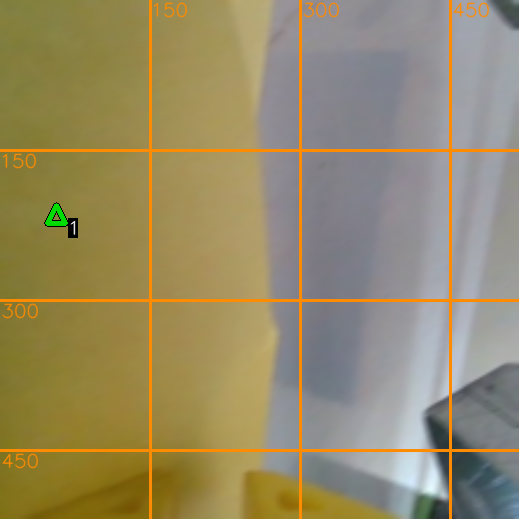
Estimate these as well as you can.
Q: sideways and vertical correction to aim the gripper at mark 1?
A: left by 17 mm, then up by 49 mm
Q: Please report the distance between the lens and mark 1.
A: 68 mm
